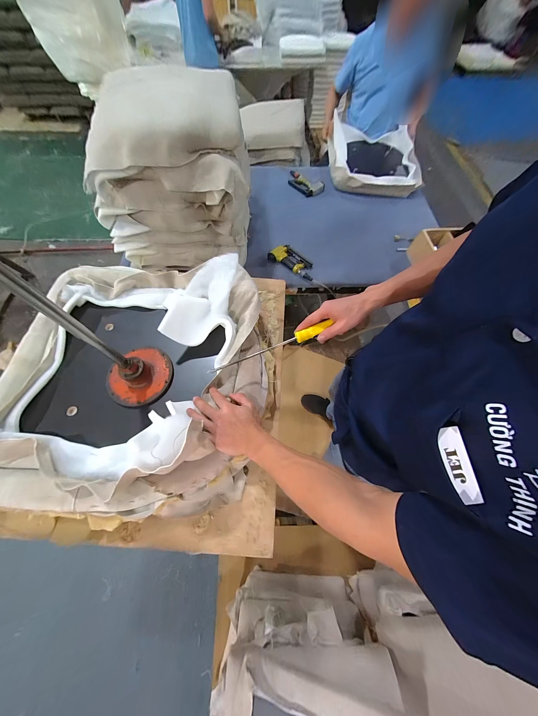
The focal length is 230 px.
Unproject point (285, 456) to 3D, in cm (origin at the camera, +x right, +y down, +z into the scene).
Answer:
(2.7, 15.9, 36.7)

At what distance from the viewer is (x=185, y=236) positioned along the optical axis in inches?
37.49

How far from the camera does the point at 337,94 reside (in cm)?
149.8

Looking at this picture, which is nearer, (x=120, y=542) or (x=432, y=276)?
(x=432, y=276)

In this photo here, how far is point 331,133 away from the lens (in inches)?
57.93

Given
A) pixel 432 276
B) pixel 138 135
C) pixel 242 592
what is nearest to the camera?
pixel 432 276

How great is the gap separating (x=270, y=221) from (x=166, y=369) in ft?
3.669

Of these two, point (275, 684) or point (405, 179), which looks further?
point (405, 179)

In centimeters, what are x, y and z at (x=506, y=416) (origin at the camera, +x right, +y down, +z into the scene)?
(16.6, 4.1, 16.0)

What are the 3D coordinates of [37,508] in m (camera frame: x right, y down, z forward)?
(-0.420, 0.273, 0.415)

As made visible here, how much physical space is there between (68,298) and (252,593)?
125.1 cm

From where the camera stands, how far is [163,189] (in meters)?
0.801

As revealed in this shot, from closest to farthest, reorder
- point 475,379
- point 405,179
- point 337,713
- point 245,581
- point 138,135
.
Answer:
point 475,379 < point 337,713 < point 138,135 < point 245,581 < point 405,179

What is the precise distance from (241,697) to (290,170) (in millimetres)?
2203

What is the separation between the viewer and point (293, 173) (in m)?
1.411

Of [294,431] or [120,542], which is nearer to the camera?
[120,542]

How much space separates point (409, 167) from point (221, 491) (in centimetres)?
192.3

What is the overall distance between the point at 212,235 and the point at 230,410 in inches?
32.44

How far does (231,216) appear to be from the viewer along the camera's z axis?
87.8 centimetres

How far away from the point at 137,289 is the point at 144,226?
0.448 m

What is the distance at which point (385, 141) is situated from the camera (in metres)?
1.507

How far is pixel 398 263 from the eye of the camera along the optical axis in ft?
3.788

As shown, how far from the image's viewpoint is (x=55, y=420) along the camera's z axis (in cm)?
49.6
